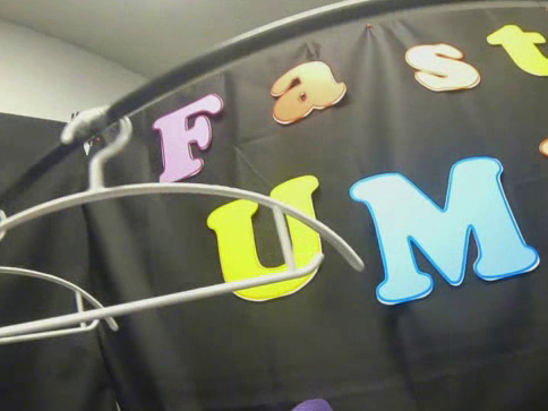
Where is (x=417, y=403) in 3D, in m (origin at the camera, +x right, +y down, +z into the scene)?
(0.251, 0.381, 0.506)

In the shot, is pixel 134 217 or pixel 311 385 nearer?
pixel 311 385

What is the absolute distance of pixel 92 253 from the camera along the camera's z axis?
103.7cm

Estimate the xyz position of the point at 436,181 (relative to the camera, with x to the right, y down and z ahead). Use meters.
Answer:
(0.324, -0.068, 0.689)

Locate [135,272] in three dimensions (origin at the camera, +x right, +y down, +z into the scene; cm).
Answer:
(-39.4, 19.5, 95.7)

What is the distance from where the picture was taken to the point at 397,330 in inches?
23.08

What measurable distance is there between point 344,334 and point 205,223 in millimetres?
491

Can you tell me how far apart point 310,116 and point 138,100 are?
28.47 inches

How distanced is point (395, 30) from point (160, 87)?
0.993 metres

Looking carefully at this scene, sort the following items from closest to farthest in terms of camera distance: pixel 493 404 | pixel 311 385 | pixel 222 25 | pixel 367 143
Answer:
pixel 493 404 → pixel 311 385 → pixel 367 143 → pixel 222 25

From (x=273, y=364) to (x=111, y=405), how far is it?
55.6 centimetres

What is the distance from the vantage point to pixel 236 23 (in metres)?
2.186

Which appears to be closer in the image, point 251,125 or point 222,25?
point 251,125

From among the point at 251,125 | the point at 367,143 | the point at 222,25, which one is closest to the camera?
the point at 367,143

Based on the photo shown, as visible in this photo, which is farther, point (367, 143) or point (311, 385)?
point (367, 143)

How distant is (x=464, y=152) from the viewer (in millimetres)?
693

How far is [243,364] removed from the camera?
69.4 centimetres

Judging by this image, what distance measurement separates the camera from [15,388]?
635 millimetres

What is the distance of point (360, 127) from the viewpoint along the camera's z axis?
0.841 m

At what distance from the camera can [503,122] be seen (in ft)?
2.250

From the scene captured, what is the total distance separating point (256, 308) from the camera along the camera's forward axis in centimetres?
73.8

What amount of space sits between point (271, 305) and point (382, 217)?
305mm

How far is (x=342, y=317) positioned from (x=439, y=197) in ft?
1.092
